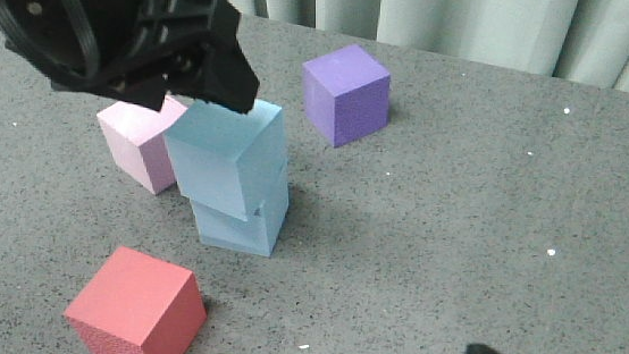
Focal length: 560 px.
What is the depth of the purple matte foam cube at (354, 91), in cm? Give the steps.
Real size ≈ 8.6 cm
Endpoints: (306, 110), (390, 78)
Size in the image = √((390 − 306)² + (110 − 78)²) = 90 px
Depth = focal length × real size / size in the image = 560 × 8.6 / 90 = 53.5 cm
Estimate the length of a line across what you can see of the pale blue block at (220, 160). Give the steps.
Real size ≈ 8.5 cm
Endpoints: (172, 162), (287, 159)
Size in the image = √((287 − 172)² + (162 − 159)²) = 115 px
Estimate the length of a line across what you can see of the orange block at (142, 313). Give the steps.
Real size ≈ 8.2 cm
Endpoints: (91, 281), (190, 343)
Size in the image = √((190 − 91)² + (343 − 281)²) = 117 px
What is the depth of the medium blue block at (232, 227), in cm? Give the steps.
Real size ≈ 7.8 cm
Endpoints: (200, 239), (287, 207)
Size in the image = √((287 − 200)² + (239 − 207)²) = 93 px
Depth = focal length × real size / size in the image = 560 × 7.8 / 93 = 47.0 cm
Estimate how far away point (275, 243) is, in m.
0.462
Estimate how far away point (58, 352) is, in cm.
40.9
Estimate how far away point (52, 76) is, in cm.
25.9
